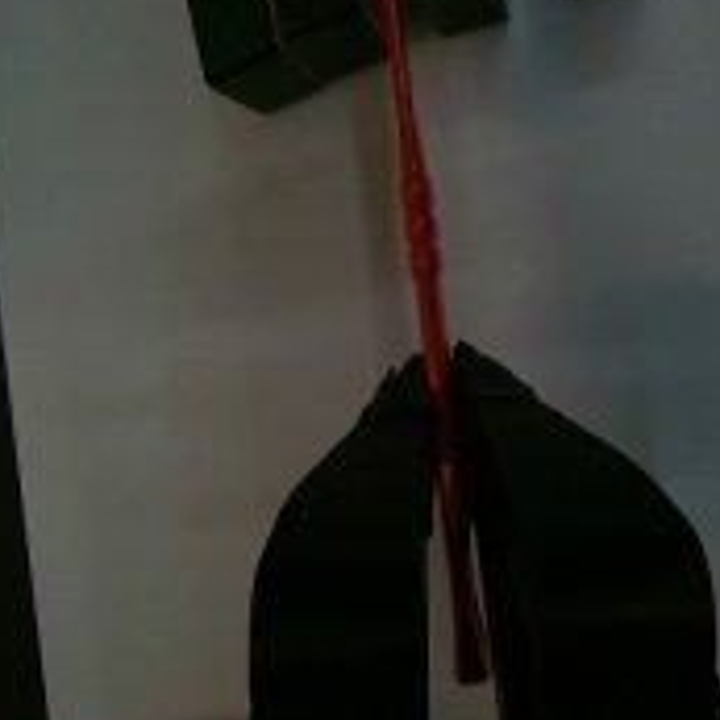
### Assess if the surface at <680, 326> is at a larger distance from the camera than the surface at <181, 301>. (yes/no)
no

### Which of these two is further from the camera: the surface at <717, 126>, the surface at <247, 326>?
the surface at <247, 326>

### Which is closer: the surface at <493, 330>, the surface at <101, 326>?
the surface at <493, 330>

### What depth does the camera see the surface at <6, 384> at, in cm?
21.4 cm

